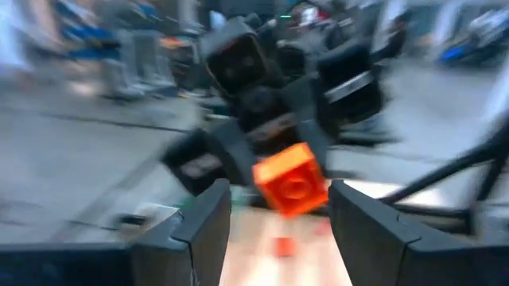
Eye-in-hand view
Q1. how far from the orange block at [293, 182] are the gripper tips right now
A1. Roughly 2.8 centimeters.

